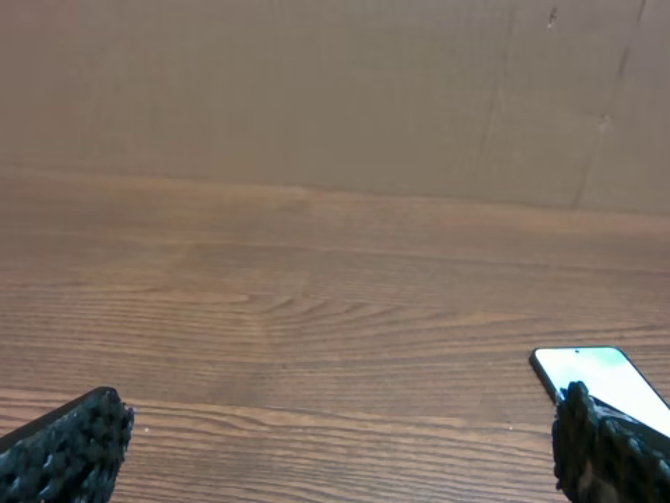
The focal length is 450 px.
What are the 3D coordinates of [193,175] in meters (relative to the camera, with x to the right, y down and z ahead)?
(-0.196, -0.105, 0.633)

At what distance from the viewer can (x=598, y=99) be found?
1.807 ft

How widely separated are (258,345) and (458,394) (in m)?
0.152

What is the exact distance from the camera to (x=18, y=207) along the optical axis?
52.8cm

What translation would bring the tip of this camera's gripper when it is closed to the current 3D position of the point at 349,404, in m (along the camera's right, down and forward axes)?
(0.008, 0.069, 0.211)

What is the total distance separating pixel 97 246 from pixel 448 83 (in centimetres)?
44.0

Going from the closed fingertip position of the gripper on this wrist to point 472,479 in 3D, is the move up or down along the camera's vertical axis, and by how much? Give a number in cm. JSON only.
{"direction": "down", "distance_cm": 10.0}

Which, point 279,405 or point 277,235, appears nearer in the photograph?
point 279,405

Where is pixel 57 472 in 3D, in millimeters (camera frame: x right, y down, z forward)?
(-47, 37, 77)

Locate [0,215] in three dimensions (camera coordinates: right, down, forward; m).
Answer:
(-0.371, -0.040, 0.510)

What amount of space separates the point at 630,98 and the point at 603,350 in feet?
1.200

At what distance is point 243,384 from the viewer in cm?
31.6

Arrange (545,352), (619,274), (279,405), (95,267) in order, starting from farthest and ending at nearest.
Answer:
(619,274), (95,267), (545,352), (279,405)

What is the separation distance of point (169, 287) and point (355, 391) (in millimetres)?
199

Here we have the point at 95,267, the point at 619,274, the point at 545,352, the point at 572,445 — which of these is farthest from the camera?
the point at 619,274

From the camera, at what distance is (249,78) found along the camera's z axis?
0.565 m

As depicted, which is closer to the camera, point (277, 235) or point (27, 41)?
point (277, 235)

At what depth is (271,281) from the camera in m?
0.426

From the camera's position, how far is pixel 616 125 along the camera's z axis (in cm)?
56.4

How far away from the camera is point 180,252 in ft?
1.519

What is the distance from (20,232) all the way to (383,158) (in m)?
0.426

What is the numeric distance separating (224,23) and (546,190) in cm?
46.6

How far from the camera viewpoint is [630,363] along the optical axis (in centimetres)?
33.9

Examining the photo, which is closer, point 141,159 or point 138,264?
point 138,264

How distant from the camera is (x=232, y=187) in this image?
605 millimetres

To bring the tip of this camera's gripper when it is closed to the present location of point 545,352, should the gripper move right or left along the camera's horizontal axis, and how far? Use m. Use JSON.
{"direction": "right", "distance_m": 0.162}

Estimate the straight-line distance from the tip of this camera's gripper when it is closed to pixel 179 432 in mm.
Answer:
224
